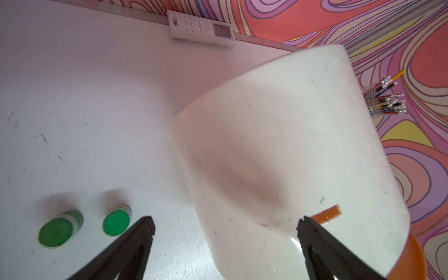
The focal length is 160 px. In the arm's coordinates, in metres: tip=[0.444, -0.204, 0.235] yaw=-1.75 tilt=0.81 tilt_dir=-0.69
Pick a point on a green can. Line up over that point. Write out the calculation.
Green can: pixel (61, 229)
Spot straight below the gripper: (170, 191)
Gap right in the image ~ -0.134 m
Gap up in the image ~ -0.032 m
Image right, in the arm's axes = (cos(yaw), sin(yaw)) = (cos(-1.75), sin(-1.75)) = (-0.178, -0.984)
Image up, in the arm's axes = (-sin(yaw), cos(yaw)) = (0.984, -0.178)
Move = gap right * image right + gap up * image up = -0.134 * (-0.178, -0.984) + (-0.032) * (0.984, -0.178) = (-0.008, 0.138) m
Target = tip + move = (0.444, -0.204) + (-0.008, 0.138) = (0.436, -0.066) m
Distance to move = sqrt((-0.008)**2 + 0.138**2) = 0.138 m
Lined up already (within 0.02 m)? 0.138 >= 0.02, so no
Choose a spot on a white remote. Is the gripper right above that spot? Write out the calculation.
White remote: pixel (190, 27)
Spot straight below the gripper: (170, 191)
Gap right in the image ~ 0.016 m
Gap up in the image ~ 0.315 m
Image right, in the arm's axes = (cos(yaw), sin(yaw)) = (cos(-1.75), sin(-1.75)) = (-0.178, -0.984)
Image up, in the arm's axes = (-sin(yaw), cos(yaw)) = (0.984, -0.178)
Move = gap right * image right + gap up * image up = 0.016 * (-0.178, -0.984) + 0.315 * (0.984, -0.178) = (0.307, -0.072) m
Target = tip + move = (0.444, -0.204) + (0.307, -0.072) = (0.751, -0.276) m
Distance to move = sqrt(0.307**2 + (-0.072)**2) = 0.315 m
Lined up (within 0.02 m)? 0.315 >= 0.02, so no
